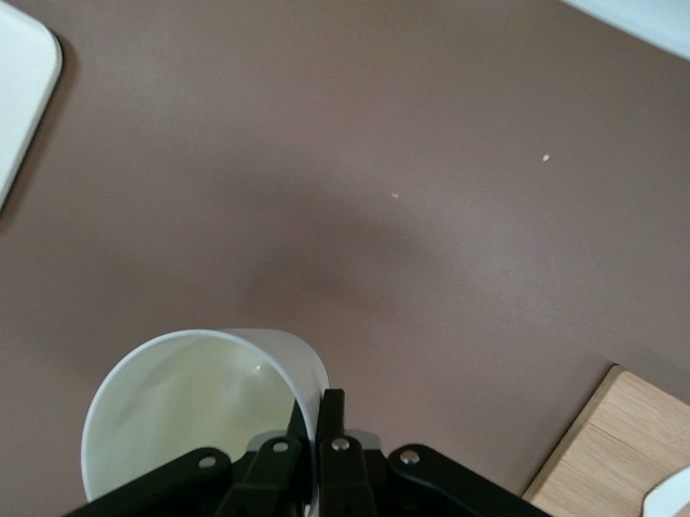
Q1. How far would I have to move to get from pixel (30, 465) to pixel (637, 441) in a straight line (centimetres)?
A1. 57.0

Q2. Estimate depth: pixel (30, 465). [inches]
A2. 16.8

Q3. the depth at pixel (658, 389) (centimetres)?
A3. 32.1

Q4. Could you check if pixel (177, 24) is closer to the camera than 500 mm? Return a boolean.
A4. True

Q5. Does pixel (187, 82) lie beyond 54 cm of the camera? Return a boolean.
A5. False

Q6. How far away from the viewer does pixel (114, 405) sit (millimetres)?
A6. 148

